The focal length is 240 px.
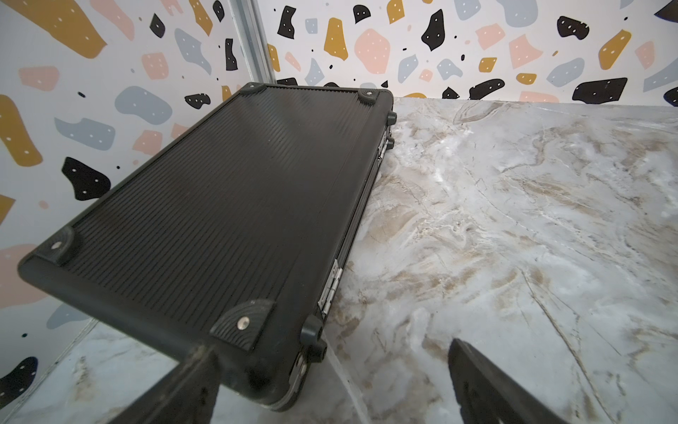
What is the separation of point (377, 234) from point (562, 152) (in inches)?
9.54

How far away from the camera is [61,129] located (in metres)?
0.209

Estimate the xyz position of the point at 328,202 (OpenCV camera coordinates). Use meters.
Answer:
(-0.005, -0.013, 0.176)

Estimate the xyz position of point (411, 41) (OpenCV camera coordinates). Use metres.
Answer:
(0.116, -0.253, 0.357)

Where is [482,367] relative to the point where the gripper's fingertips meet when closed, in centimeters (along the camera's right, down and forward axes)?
(4.7, -0.7, -2.0)

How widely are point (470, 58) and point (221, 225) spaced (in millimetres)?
406

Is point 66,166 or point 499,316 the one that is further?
point 66,166

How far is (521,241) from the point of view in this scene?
0.205 m

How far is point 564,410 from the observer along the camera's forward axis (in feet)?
0.441

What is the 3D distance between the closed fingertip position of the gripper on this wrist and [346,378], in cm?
7.6

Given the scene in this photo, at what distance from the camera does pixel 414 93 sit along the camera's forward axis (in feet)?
1.332

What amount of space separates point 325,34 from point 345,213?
345 mm

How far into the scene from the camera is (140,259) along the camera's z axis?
0.155 m

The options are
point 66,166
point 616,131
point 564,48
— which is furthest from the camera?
point 564,48

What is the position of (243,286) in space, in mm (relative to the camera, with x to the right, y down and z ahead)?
(-53, 35, 137)

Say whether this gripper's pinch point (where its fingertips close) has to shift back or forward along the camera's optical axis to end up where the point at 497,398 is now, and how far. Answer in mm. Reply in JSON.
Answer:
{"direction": "back", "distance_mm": 29}

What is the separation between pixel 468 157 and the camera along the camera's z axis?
281 millimetres

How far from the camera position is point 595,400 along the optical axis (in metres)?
0.136

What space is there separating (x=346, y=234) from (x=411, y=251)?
2.79 inches

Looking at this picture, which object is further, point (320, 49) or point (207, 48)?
point (320, 49)

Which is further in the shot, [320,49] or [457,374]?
[320,49]

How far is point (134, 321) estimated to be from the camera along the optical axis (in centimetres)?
13.1

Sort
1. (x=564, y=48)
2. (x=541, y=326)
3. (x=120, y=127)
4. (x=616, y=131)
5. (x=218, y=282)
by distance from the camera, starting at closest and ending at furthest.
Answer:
(x=218, y=282), (x=541, y=326), (x=120, y=127), (x=616, y=131), (x=564, y=48)

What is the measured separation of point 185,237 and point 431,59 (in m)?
0.405

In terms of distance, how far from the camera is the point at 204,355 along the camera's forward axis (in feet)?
0.285

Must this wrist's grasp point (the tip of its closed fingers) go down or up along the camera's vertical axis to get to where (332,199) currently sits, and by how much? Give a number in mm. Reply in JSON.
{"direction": "up", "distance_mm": 65}

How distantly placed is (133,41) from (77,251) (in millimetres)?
218
